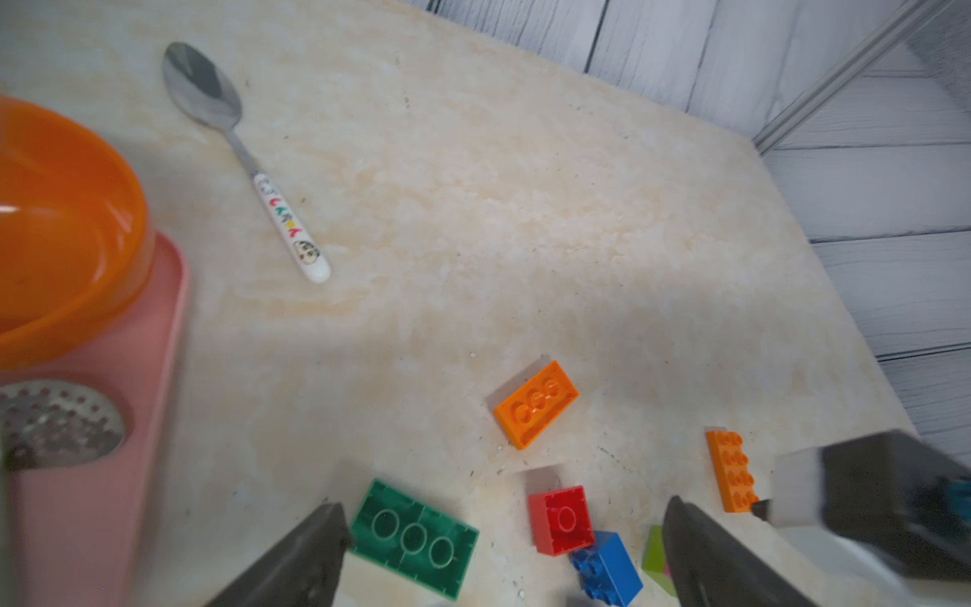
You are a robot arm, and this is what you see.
Q: Which direction, right or left as seen by the camera, moves the green brick at (430, 557) horizontally farther from the blue brick at (608, 572)?
A: left
Q: If a spotlight sweeping sideways lit the blue brick at (608, 572) first and then the green brick at (430, 557), which way was it moving, left or right?
A: left
